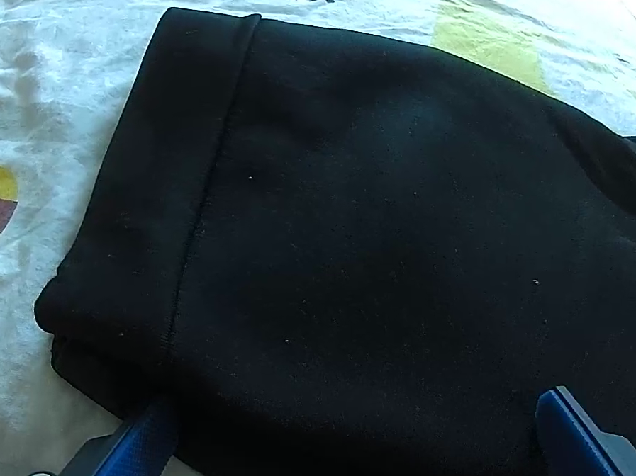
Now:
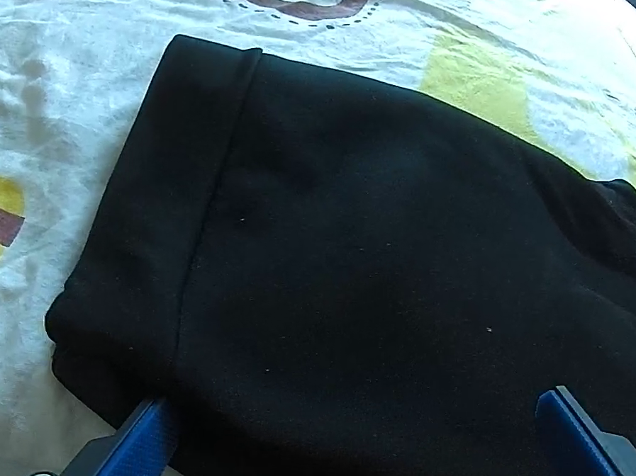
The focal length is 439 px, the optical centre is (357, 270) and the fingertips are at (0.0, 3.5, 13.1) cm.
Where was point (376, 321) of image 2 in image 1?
[403, 280]
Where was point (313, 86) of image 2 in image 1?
[317, 44]
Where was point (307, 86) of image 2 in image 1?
[311, 43]
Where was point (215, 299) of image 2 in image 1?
[222, 266]
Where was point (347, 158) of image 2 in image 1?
[358, 112]
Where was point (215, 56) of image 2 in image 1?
[212, 23]
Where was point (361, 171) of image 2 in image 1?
[375, 125]
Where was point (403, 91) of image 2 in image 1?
[413, 46]
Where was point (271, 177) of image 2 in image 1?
[278, 135]
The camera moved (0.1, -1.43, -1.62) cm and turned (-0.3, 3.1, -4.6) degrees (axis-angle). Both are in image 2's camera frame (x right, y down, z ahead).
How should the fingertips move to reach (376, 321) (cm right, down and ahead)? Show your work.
Same point in image 1: (403, 280)
Lens distortion: small
Without the rotation = (403, 280) rotated by (0.3, -3.1, 4.6) degrees = (378, 280)
Parallax in y = 280 - 321 = -41 px
Pixels from centre = 280 - 270 = 10 px
Depth = (focal length × move down - pixels from centre × move ahead) / parallax = (439 × (-1.43) - 10 × (-1.62)) / (-41) = (-627.77 - (-16.2)) / (-41) = -611.57 / (-41) = 14.9 cm
Right of the camera = (x - centre x) × depth / focal length = (376 - 357) × 14.9 / 439 = 0.6 cm
Down from the camera = (y - centre y) × depth / focal length = (321 - 270) × 14.9 / 439 = 1.7 cm
From the fingertips = (right, down, depth) - fingertips = (0.6, 1.7, 14.9) - (0.0, 3.5, 13.1) = (0.6, -1.8, 1.8) cm
Between the fingers? no
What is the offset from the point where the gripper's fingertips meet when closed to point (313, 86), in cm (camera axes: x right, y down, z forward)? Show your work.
Same point in image 1: (317, 44)
Lens distortion: too large to triangulate
Depth by eye ≈ 17.6 cm
Right of the camera ≈ -1.9 cm
Down from the camera ≈ -7.9 cm
From the fingertips = (right, down, depth) - fingertips = (-1.9, -7.9, 17.6) - (0.0, 3.5, 13.1) = (-1.9, -11.4, 4.5) cm
Between the fingers? no
